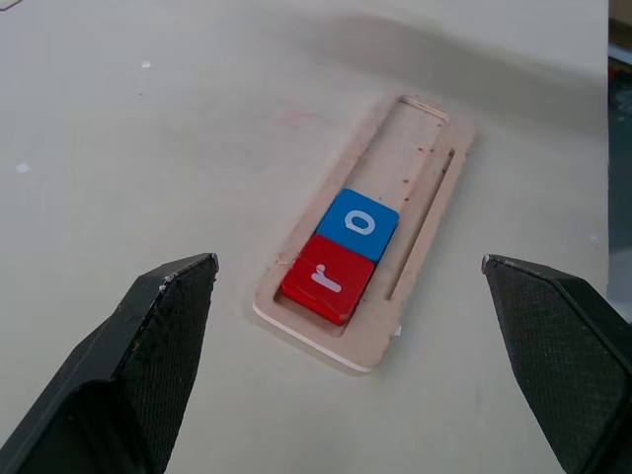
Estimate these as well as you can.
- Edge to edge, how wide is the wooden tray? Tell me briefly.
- 5.8 cm wide.
